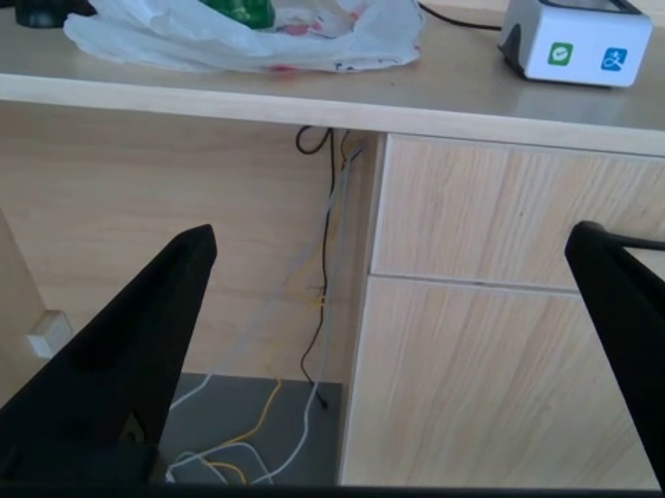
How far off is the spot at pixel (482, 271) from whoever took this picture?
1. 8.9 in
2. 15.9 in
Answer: 2. 15.9 in
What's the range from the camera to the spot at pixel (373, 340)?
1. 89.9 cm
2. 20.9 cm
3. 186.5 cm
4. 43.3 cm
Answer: 4. 43.3 cm
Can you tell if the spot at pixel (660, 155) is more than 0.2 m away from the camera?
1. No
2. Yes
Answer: 2. Yes
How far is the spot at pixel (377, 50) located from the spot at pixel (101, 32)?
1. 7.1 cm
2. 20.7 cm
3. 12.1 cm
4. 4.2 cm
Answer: 2. 20.7 cm
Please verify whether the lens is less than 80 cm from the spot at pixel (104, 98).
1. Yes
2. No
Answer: 1. Yes
